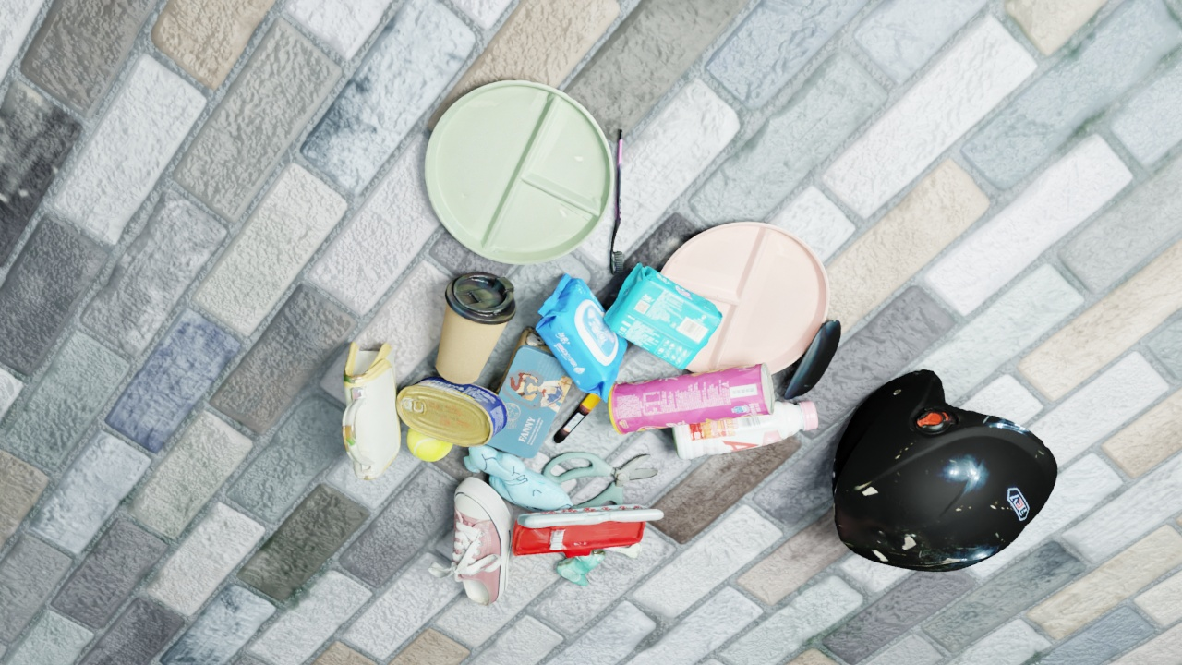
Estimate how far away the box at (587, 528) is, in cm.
122.4
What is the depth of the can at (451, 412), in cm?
113.4
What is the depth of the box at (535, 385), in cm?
116.2
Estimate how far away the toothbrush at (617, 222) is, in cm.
105.5
